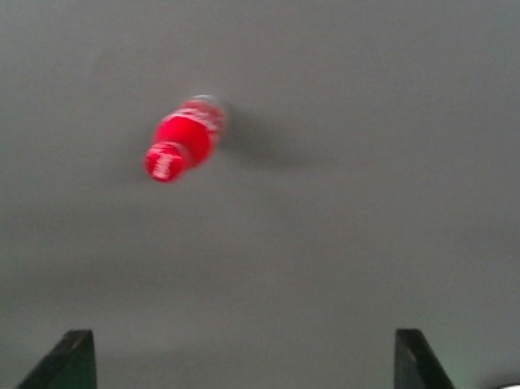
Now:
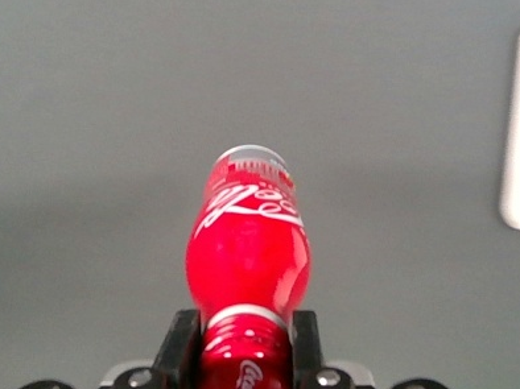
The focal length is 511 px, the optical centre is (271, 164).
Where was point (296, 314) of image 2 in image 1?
on the gripper
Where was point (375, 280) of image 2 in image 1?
[405, 224]
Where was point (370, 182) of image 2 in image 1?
[395, 123]
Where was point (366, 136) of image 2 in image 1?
[389, 75]
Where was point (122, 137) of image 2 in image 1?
[148, 84]
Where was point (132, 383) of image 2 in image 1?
on the gripper
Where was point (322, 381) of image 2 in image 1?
on the gripper
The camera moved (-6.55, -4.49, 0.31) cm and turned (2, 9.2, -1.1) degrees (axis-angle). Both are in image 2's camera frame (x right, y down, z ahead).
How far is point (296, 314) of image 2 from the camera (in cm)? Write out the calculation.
Match in image 1: it moves with the camera, so can't triangulate
Depth ≈ 14.5 cm
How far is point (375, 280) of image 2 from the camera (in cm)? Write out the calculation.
Match in image 1: (405, 224)
Lens distortion: small
With the camera's turn undone = (405, 224) rotated by (-2, -9.2, 1.1) degrees = (319, 242)
Parallax in x = 319 - 375 = -56 px
Pixels from centre = 319 - 271 = 48 px
Depth = (focal length · move right - pixels from centre · move ahead) / parallax = (511 · (-6.55) - 48 · 0.31) / (-56) = (-3347.05 - 14.88) / (-56) = -3361.93 / (-56) = 60.0 cm
